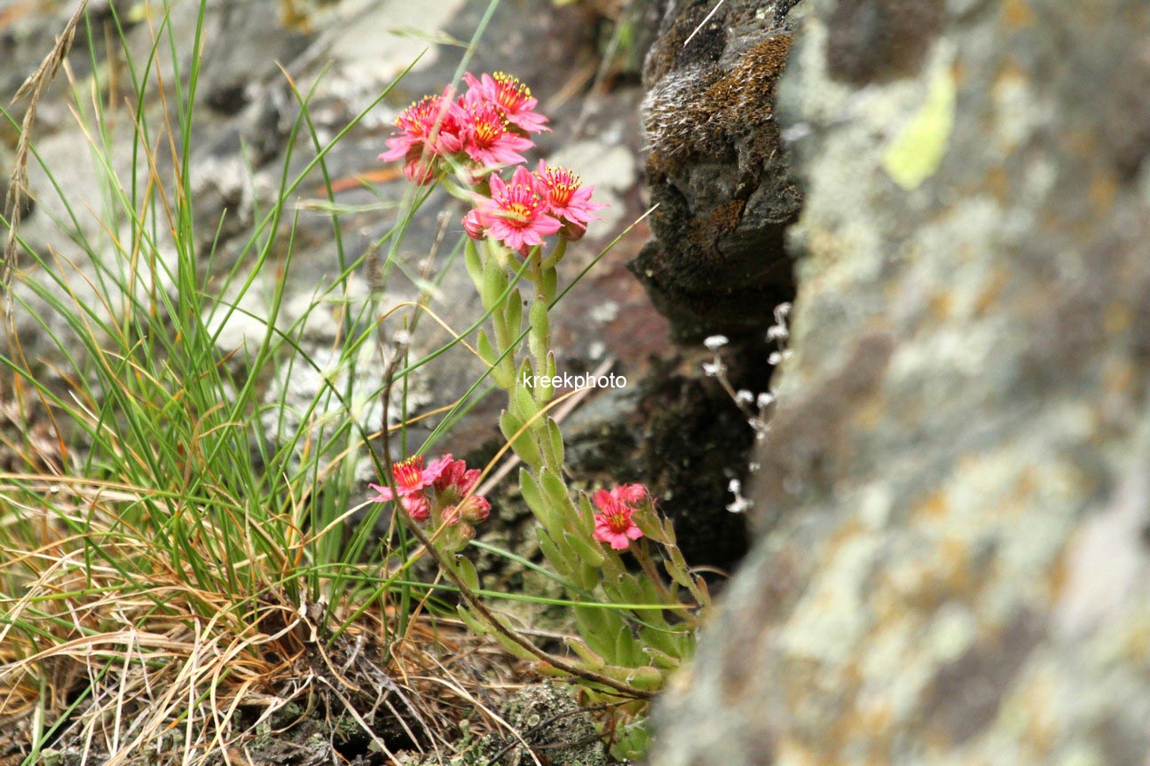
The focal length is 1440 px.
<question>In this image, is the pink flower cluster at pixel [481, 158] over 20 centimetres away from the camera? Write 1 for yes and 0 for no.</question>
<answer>1</answer>
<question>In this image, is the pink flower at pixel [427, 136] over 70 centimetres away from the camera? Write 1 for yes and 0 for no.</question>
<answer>0</answer>
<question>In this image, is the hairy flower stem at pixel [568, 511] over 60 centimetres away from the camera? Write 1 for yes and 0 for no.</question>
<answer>0</answer>
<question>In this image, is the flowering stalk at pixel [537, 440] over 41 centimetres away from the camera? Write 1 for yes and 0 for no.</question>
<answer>0</answer>
